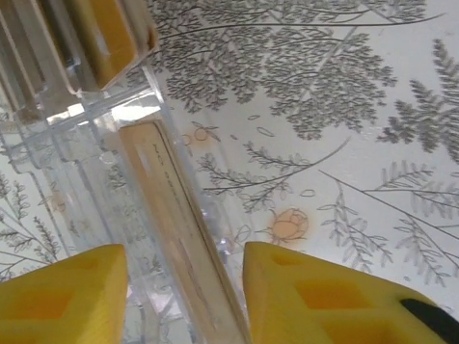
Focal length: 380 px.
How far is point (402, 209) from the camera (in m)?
0.19
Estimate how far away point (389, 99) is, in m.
0.18
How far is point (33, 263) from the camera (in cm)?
22.4
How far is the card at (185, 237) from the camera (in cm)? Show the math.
True span: about 2.8 cm
Edge pixels: (162, 247), (208, 228)
Apparent span = sqrt((208 - 162)^2 + (247 - 228)^2) = 50 px
Distance from the camera = focal length * true span / apparent span = 380 * 2.8 / 50 = 21.3 cm
